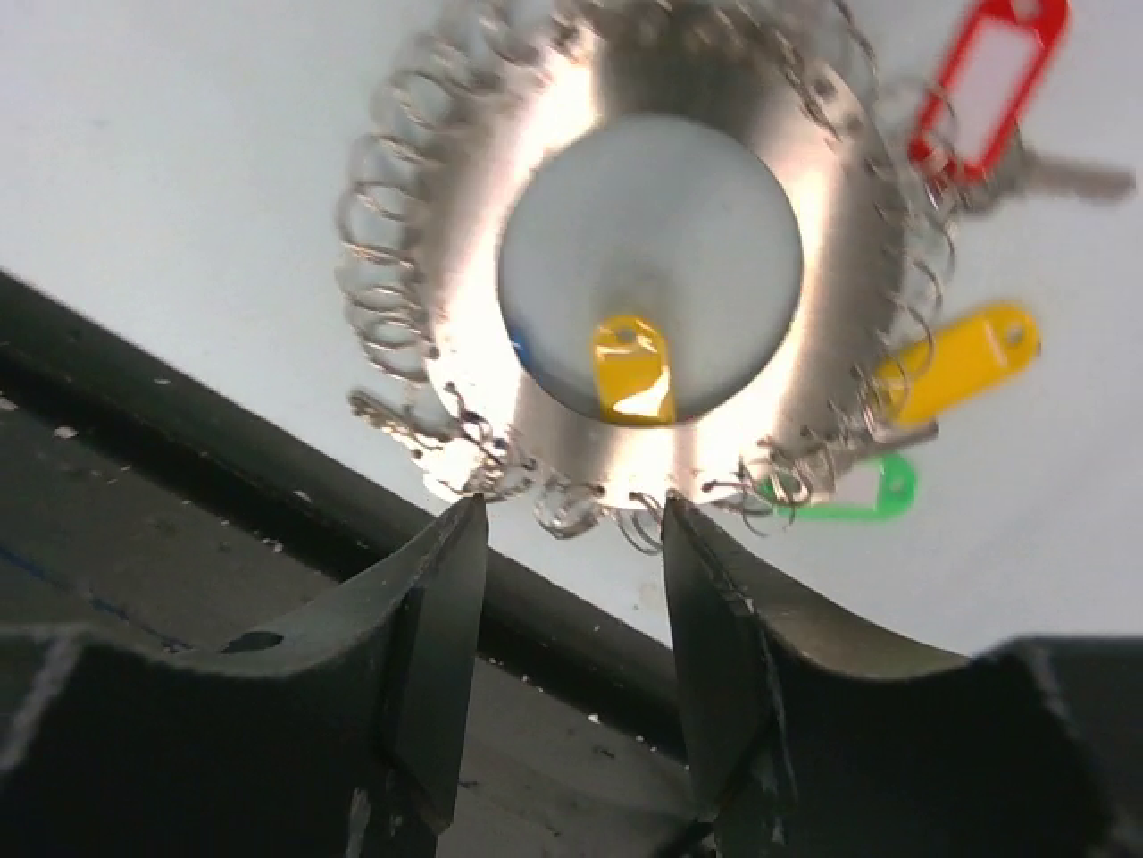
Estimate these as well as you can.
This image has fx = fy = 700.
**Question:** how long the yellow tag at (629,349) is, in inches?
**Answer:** approximately 1.4 inches

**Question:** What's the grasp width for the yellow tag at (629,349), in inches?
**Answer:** approximately 0.9 inches

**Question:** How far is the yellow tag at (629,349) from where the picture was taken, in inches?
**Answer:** approximately 8.2 inches

